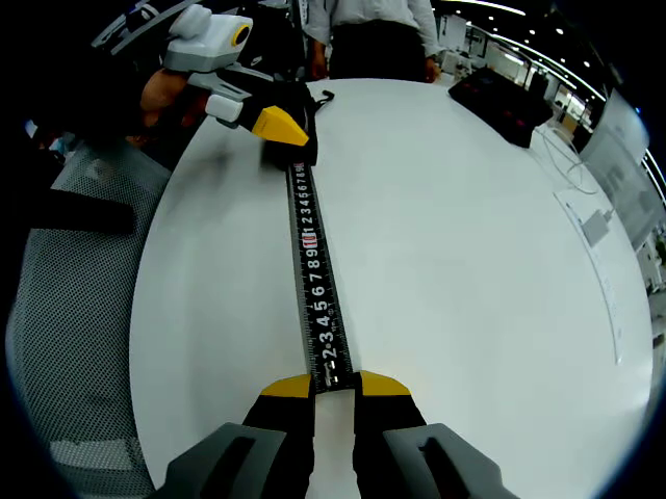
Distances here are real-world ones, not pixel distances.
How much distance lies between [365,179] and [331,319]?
15.1 cm

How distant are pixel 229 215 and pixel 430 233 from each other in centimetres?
19.0

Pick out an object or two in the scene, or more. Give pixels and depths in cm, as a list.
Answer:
- case (288, 150): 20.8 cm

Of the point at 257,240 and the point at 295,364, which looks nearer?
the point at 295,364

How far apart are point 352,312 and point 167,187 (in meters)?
0.32

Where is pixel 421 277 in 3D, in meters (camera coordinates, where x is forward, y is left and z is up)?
(0.158, -0.065, -0.010)

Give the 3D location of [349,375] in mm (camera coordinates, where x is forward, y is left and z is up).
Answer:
(104, -7, -58)

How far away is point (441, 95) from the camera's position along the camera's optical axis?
0.35m

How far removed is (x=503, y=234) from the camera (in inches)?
6.77

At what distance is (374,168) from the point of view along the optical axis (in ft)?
0.71

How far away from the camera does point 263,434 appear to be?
0.167ft

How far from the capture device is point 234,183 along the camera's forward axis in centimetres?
22.2

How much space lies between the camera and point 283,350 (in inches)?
5.45

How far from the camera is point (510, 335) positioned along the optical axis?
0.422 ft

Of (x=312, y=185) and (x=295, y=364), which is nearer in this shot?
(x=295, y=364)

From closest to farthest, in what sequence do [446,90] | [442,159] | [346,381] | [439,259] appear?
[346,381], [439,259], [442,159], [446,90]

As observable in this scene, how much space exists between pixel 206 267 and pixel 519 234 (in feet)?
1.02

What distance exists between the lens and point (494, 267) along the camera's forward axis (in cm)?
15.7
